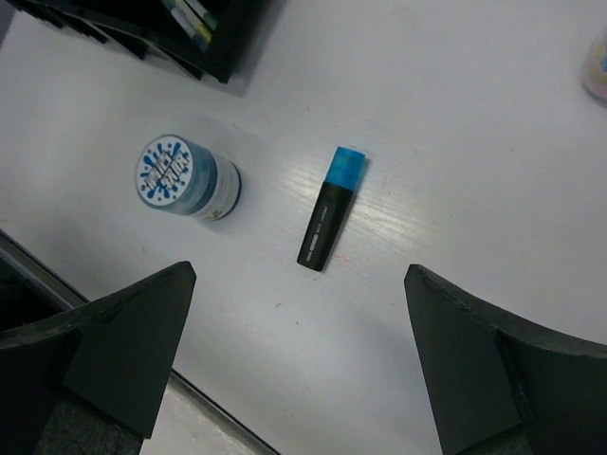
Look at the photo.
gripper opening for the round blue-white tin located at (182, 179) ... 59 millimeters
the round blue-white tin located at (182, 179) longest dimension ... 90 millimeters
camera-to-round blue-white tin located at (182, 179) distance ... 295 millimeters
